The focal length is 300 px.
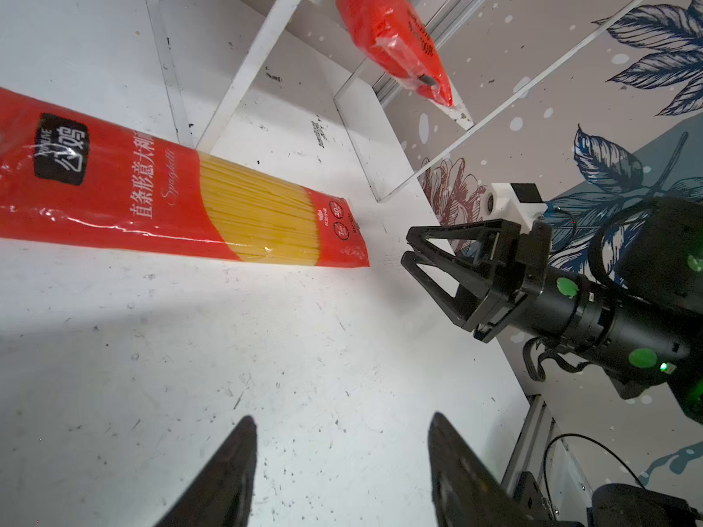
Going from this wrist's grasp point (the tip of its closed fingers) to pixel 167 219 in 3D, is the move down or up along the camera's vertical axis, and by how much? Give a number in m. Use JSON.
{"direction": "up", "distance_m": 0.076}

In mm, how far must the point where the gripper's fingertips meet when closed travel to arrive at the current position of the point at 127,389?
135

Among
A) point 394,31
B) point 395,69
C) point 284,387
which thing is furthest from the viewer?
point 284,387

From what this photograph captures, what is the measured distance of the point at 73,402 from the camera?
0.14 metres

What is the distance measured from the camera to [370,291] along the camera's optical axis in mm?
354

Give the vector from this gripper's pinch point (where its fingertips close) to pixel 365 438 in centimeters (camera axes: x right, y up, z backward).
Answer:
(1.5, -9.1, -16.3)

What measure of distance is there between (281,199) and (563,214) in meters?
0.53

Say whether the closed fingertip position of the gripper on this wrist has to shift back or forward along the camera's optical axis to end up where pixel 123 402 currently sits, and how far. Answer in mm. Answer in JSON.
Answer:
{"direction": "forward", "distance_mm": 61}

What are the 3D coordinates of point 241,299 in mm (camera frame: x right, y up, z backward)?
(-86, -26, -230)

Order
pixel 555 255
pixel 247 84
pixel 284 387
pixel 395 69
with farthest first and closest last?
pixel 555 255, pixel 284 387, pixel 247 84, pixel 395 69

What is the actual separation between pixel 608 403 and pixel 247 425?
67.3 cm

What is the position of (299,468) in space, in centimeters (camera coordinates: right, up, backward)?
(-3.6, -13.3, -20.8)

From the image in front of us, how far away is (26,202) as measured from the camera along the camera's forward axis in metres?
0.14

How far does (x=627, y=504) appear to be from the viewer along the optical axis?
0.912 feet

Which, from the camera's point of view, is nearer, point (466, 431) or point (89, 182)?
point (89, 182)

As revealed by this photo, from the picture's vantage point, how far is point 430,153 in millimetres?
699

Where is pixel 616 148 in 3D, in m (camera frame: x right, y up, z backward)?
(0.429, 0.175, -0.493)

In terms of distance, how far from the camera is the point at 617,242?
19.83 inches

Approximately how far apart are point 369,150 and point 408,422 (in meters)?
0.41

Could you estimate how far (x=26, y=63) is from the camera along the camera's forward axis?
190 mm

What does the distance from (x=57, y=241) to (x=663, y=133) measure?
2.359ft

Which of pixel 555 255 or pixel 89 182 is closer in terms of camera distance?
pixel 89 182

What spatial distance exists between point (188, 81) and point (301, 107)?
0.556ft

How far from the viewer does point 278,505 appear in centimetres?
18.9

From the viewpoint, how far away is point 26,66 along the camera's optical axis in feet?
0.62

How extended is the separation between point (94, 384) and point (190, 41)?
0.33 meters

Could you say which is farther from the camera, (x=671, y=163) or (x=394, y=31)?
(x=671, y=163)
